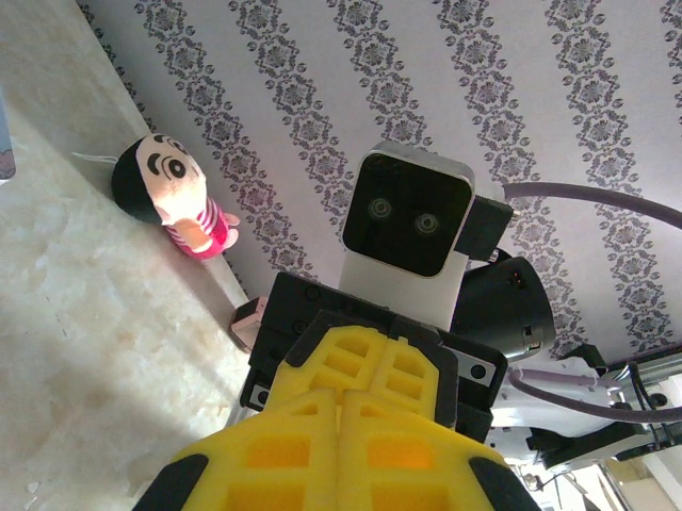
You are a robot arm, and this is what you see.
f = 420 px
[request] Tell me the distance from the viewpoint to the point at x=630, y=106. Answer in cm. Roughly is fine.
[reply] 61
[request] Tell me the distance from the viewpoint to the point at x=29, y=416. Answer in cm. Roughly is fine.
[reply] 31
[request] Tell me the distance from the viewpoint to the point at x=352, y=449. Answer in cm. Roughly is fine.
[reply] 7
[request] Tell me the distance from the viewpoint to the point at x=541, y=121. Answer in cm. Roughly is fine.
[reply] 63
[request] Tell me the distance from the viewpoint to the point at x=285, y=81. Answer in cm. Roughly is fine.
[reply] 64
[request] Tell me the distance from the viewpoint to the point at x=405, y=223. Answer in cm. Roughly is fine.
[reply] 16
